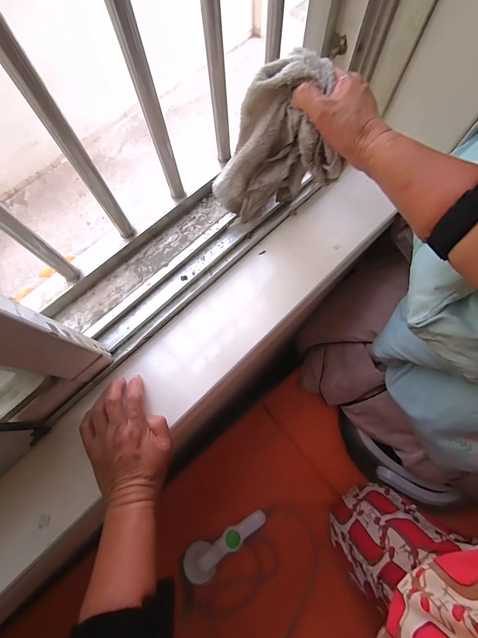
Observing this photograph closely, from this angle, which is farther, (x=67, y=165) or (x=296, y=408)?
(x=67, y=165)

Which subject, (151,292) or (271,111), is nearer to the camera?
(271,111)

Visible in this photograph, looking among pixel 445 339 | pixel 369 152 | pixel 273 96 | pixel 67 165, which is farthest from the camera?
pixel 67 165

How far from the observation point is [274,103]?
339 mm

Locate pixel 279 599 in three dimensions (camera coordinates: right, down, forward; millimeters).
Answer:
(90, 615, 645)

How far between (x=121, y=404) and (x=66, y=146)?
287mm

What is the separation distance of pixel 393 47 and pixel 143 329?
1.696ft

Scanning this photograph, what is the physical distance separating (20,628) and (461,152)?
3.905ft

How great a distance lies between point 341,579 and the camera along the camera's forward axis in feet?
2.05

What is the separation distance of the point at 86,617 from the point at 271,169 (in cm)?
51.3

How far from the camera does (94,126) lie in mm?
1833

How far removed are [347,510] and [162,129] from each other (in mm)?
750

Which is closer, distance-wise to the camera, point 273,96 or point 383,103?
point 273,96

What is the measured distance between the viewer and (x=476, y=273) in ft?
0.83

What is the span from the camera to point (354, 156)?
305mm

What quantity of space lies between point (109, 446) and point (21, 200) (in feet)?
6.17

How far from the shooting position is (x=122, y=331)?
41.8cm

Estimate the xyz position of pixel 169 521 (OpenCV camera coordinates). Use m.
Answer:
(-0.157, 0.456, 0.663)

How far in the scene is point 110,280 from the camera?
45.4 centimetres

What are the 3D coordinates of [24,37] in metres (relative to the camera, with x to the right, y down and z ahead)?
(-1.048, -1.377, 1.438)

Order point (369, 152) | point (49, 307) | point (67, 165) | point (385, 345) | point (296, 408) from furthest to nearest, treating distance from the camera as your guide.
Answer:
1. point (67, 165)
2. point (296, 408)
3. point (385, 345)
4. point (49, 307)
5. point (369, 152)

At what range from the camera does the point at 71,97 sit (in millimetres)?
1691

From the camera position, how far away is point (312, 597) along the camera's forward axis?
639mm
